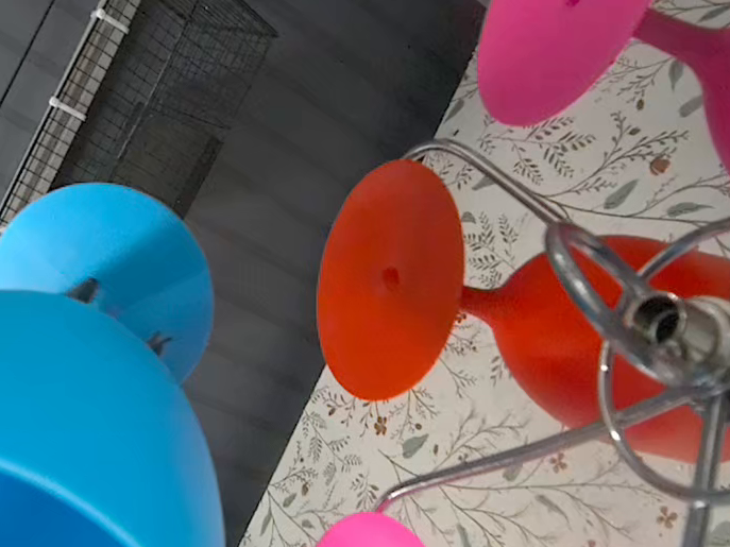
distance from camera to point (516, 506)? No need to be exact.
23 in
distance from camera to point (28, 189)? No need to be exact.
25 in
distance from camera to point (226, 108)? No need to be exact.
29 in
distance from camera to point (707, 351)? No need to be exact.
6 in
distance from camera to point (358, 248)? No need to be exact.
10 in
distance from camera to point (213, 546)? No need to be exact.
4 in
